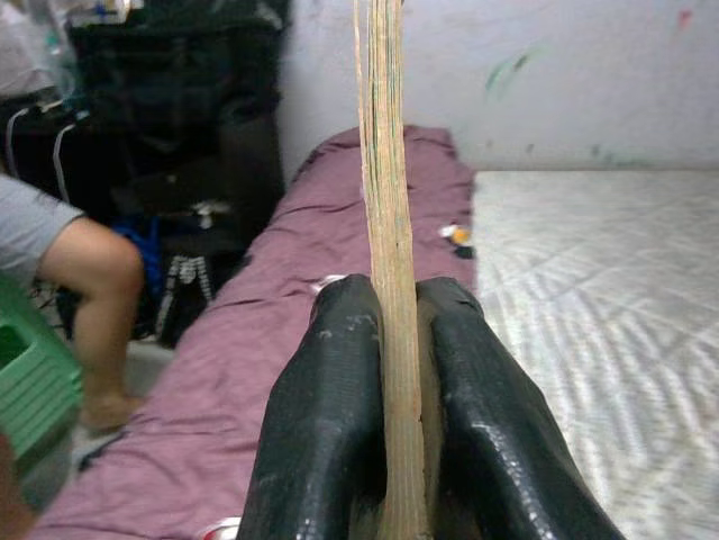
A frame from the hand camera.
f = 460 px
When you look at this photo, can you tell me which of the two, the point at x=364, y=125 or the point at x=151, y=30, is positioned farther away from the camera that took it? Tell me briefly.
The point at x=151, y=30 is further away.
Pick the farther one: the point at x=156, y=468 or the point at x=34, y=77. Tell me briefly.
Probably the point at x=34, y=77.
Of the point at x=393, y=340 and the point at x=57, y=363, which sits deeper in the scene? Tell me briefly.
The farther one is the point at x=57, y=363.
